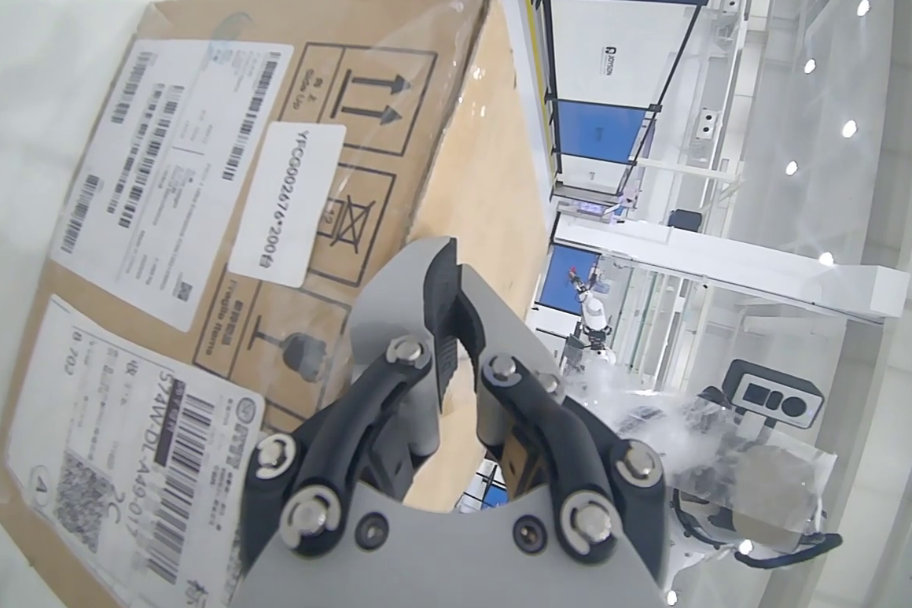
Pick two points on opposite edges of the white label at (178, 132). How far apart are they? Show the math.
Real size ≈ 9.8 cm
Opposite edges: (117, 295), (212, 43)
Size in the image = √((212 - 117)² + (295 - 43)²) = 269 px
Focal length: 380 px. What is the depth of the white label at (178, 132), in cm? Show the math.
Distance = focal length · real size / size in the image = 380 · 9.8 / 269 = 13.8 cm
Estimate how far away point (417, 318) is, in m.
0.094
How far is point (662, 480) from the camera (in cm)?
6.6
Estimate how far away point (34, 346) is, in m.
0.136
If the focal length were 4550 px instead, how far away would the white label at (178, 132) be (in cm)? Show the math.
Distance = focal length · real size / size in the image = 4550 · 9.8 / 269 = 165.8 cm
